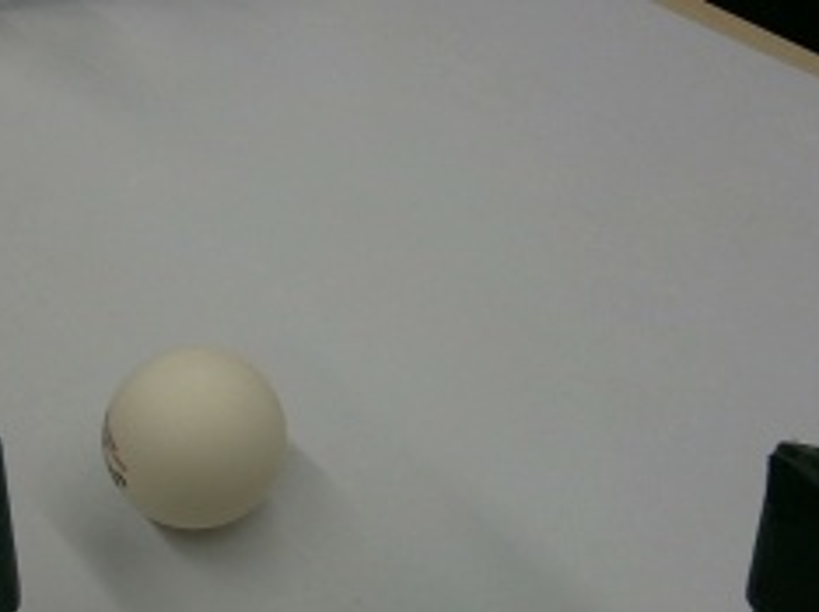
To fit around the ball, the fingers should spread four centimetres.
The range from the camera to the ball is fifteen centimetres.
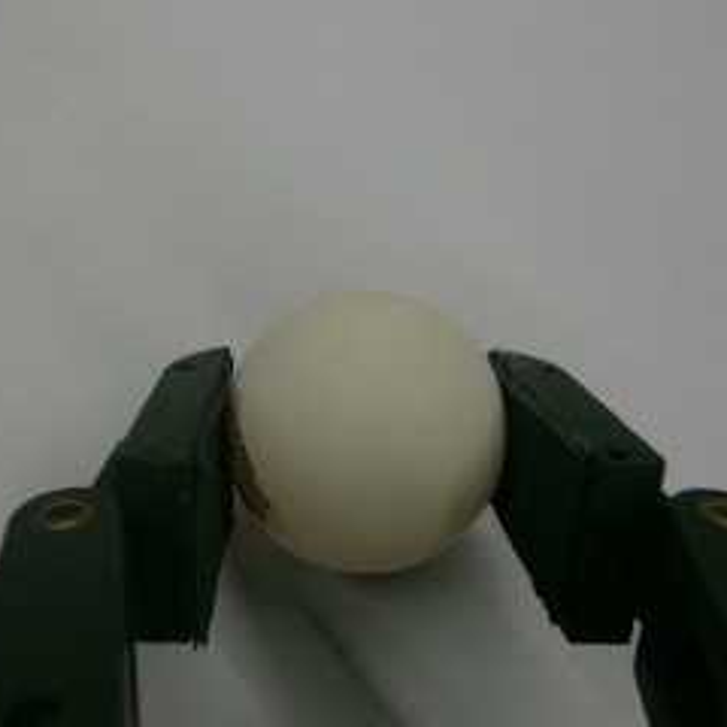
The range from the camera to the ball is seven centimetres.
